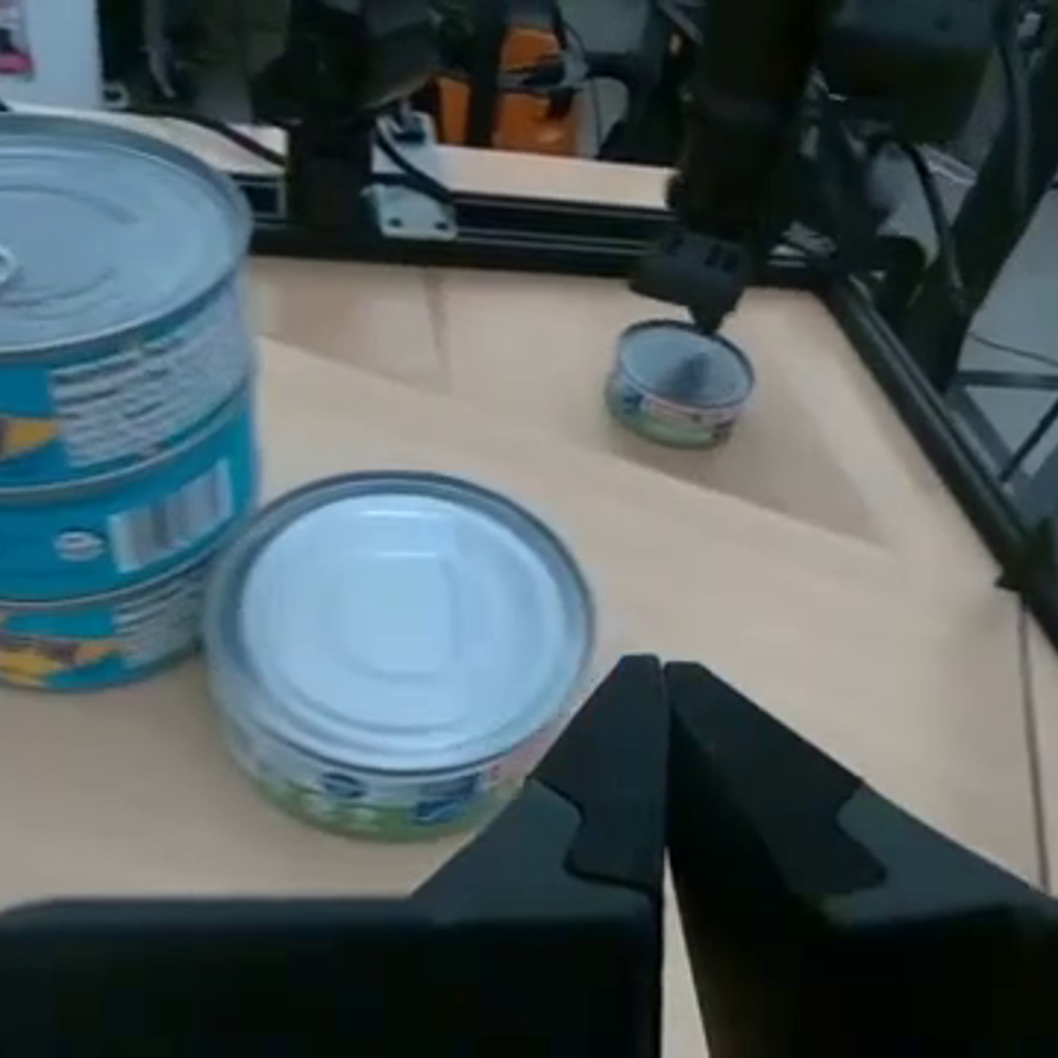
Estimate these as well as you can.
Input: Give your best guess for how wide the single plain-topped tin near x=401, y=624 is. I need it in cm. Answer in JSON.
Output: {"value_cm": 8.1}
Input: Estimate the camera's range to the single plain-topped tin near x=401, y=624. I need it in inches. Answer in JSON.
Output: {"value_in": 8.2}
